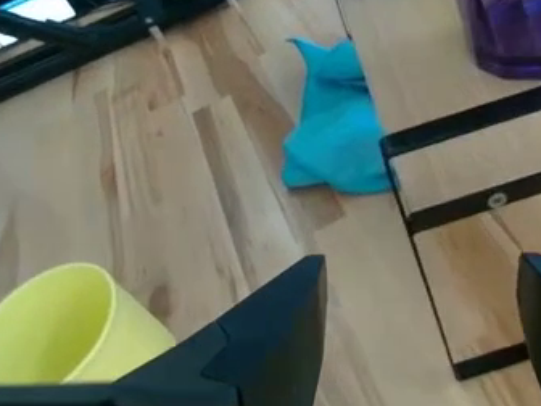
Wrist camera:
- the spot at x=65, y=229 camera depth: 525 mm
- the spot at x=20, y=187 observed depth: 603 mm
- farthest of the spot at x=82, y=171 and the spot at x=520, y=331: the spot at x=82, y=171
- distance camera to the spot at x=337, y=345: 335 mm
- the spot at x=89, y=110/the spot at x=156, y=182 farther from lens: the spot at x=89, y=110
